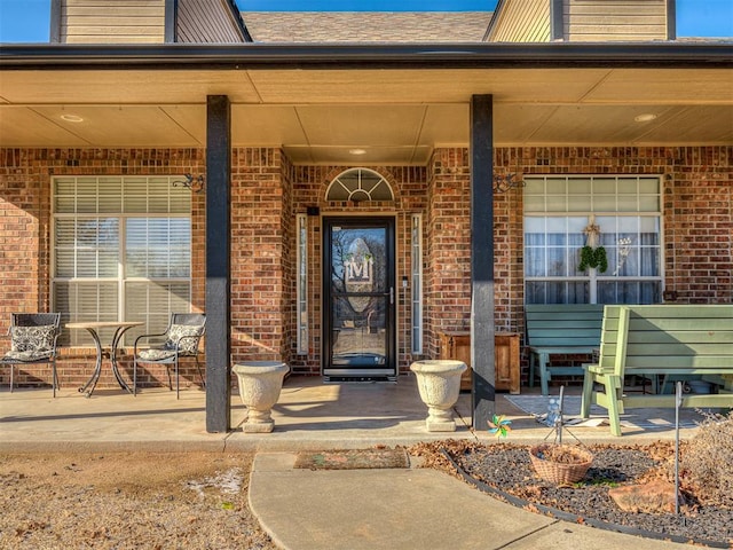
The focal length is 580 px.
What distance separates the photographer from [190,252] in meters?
7.05

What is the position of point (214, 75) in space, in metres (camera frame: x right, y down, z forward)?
(-1.15, -1.51, 4.38)

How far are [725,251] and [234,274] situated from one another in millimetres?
5958

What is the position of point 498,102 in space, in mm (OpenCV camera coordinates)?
(1178, -1535, 5156)

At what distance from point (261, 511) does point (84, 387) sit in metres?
4.30

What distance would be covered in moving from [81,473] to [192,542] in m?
1.56

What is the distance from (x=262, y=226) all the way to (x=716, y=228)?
217 inches

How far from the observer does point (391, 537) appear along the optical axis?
2.95m

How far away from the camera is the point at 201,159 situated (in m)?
7.07

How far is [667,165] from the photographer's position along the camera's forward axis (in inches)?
279

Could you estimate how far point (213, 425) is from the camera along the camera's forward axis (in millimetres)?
4707

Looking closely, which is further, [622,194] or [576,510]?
[622,194]

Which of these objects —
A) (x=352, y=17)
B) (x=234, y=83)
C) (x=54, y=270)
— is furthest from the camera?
(x=352, y=17)

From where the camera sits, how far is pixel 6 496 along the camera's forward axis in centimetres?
356

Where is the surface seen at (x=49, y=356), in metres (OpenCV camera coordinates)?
(-3.41, 0.88, 6.24)

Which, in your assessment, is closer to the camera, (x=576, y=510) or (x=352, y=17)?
(x=576, y=510)

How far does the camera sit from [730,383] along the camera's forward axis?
485 centimetres

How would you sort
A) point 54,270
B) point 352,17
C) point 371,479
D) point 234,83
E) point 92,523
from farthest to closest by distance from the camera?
point 352,17
point 54,270
point 234,83
point 371,479
point 92,523

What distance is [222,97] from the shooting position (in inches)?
190

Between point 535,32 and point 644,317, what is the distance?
3022 mm

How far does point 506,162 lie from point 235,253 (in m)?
3.48

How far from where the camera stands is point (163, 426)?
16.1 ft

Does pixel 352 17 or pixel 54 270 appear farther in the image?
pixel 352 17
